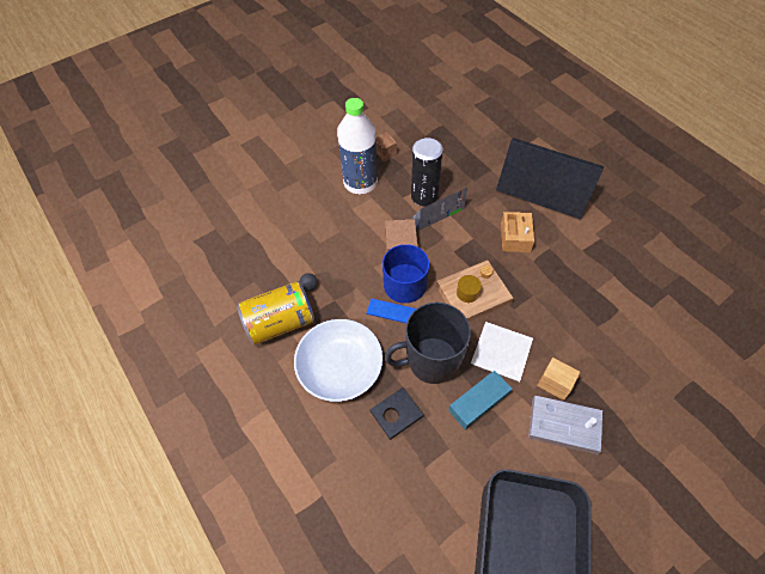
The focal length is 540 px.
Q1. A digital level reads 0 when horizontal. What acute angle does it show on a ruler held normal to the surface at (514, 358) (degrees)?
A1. 90

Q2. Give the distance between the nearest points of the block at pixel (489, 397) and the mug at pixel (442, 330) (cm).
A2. 3.4

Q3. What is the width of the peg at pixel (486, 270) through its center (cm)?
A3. 2.1

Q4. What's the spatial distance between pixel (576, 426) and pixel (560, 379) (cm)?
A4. 7.2

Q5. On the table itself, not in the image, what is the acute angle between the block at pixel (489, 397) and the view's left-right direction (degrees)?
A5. 37

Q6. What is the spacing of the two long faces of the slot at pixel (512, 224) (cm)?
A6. 1.7

